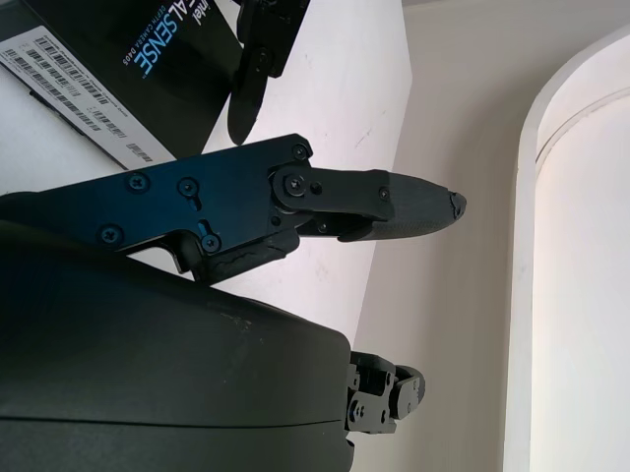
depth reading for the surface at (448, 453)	888 millimeters
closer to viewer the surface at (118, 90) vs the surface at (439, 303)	The surface at (118, 90)
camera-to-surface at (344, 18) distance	536 millimeters
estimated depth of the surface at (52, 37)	148 millimeters
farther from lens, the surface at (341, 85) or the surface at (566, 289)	The surface at (566, 289)
